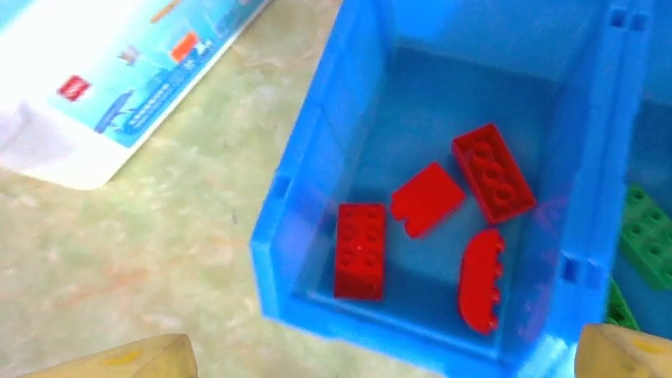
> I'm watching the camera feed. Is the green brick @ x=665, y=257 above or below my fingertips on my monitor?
Above.
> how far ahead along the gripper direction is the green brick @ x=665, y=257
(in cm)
16.4 cm.
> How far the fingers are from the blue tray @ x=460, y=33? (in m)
0.290 m.
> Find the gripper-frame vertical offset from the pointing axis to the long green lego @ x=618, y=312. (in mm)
Down: 121 mm.
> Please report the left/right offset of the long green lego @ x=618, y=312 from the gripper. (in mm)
Right: 146 mm.
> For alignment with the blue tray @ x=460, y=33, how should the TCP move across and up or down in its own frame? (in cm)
Right: 6.0 cm / up: 2.5 cm.
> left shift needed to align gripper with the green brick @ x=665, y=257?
No.
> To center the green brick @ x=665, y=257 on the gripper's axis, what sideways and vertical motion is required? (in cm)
Right: 17.9 cm / down: 9.3 cm.
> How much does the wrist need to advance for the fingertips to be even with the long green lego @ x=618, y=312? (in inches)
5.8 in.
